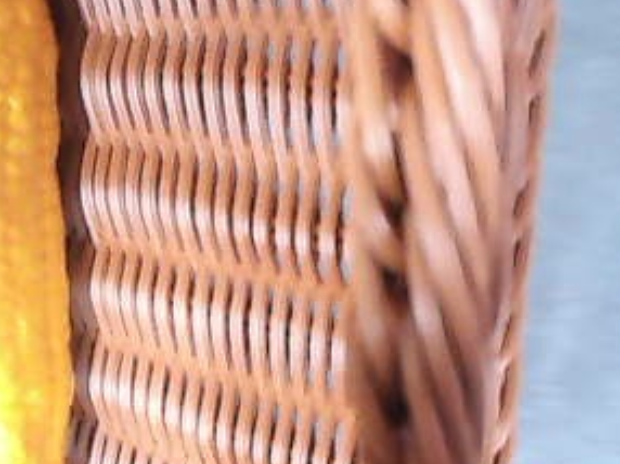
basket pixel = x=215, y=250
